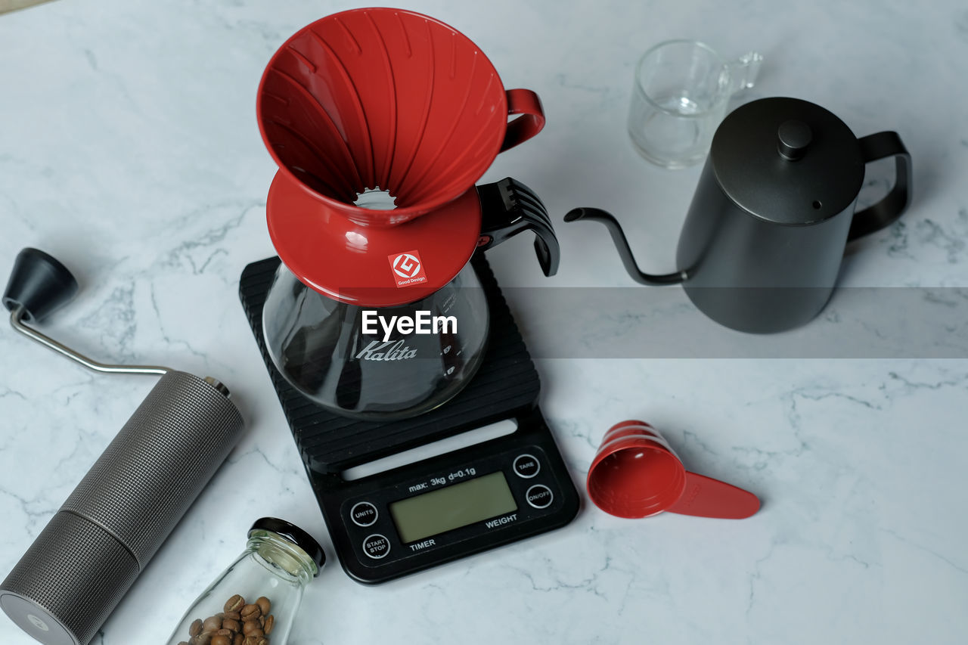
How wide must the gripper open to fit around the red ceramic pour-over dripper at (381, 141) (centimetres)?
Just about 13.1 centimetres.
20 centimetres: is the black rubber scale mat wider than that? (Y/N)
N
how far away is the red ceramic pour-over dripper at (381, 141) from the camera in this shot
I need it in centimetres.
About 63.2 centimetres from the camera.
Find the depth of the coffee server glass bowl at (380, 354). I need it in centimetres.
67.0 centimetres, roughly.
